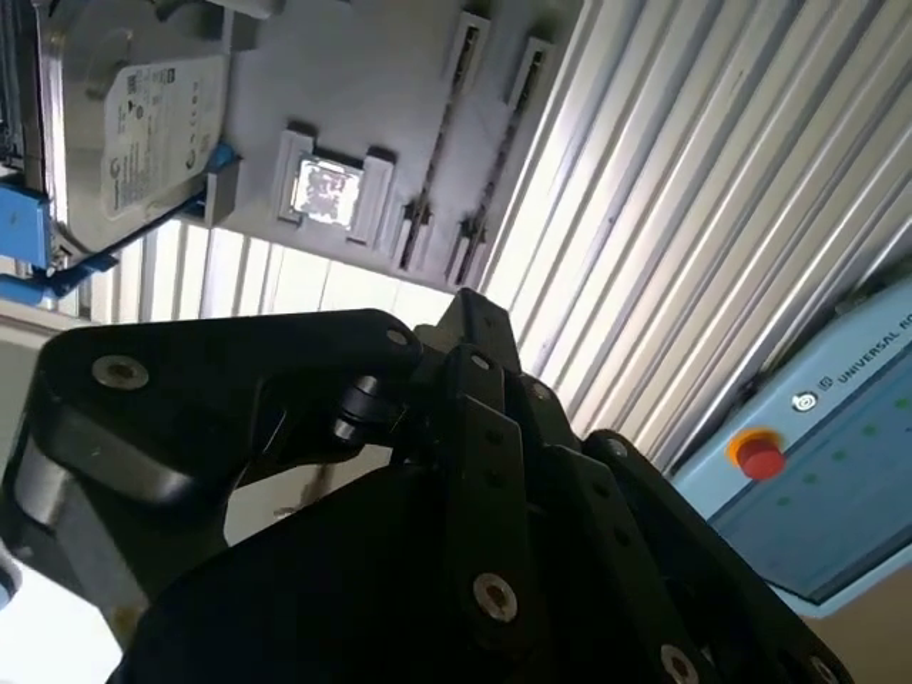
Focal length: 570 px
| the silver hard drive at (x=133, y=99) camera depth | 22.0 cm. |
